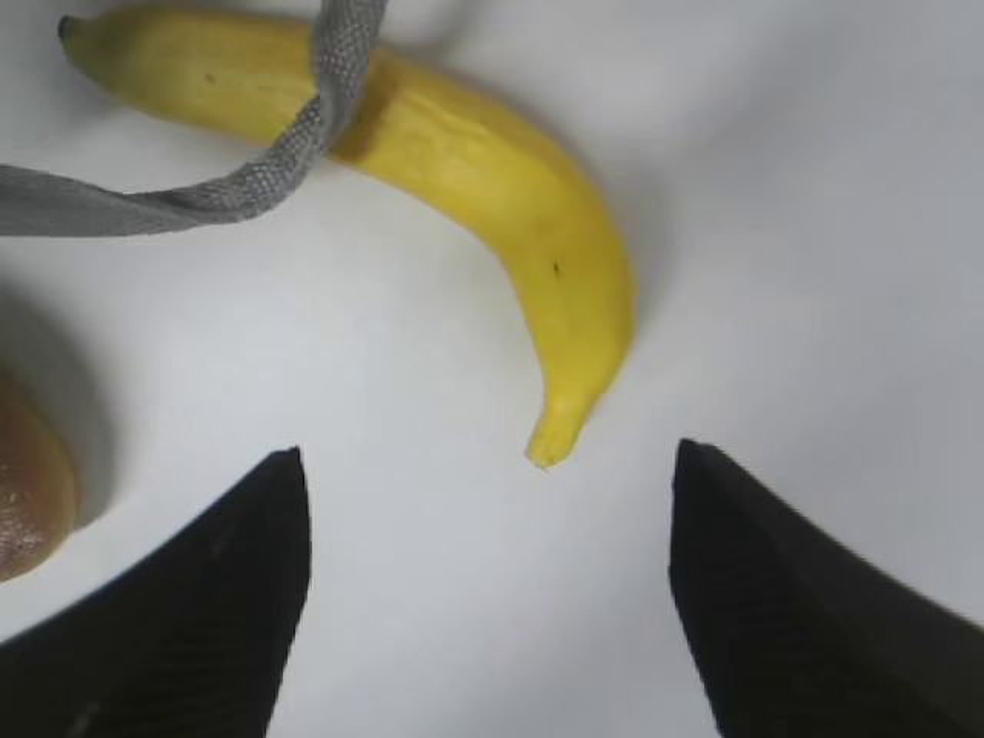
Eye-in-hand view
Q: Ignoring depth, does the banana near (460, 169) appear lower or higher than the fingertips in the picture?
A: higher
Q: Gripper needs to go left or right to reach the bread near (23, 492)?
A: left
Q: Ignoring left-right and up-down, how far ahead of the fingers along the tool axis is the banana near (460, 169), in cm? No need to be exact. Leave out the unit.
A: 12
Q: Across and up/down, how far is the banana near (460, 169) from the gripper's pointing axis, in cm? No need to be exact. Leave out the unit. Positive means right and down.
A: [-1, -3]
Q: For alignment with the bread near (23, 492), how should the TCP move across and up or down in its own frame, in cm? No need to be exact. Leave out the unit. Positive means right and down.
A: [-14, 6]
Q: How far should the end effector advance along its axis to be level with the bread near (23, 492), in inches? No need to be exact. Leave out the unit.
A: 4
